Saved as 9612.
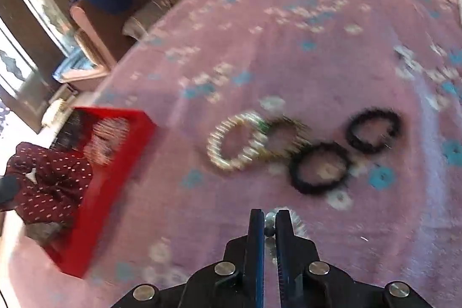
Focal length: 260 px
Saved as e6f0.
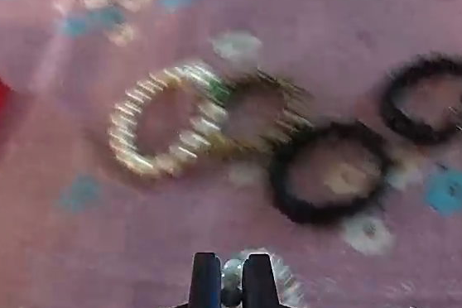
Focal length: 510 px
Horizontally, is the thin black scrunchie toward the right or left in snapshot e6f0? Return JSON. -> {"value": "right"}
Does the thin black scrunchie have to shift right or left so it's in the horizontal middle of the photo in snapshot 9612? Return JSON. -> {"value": "left"}
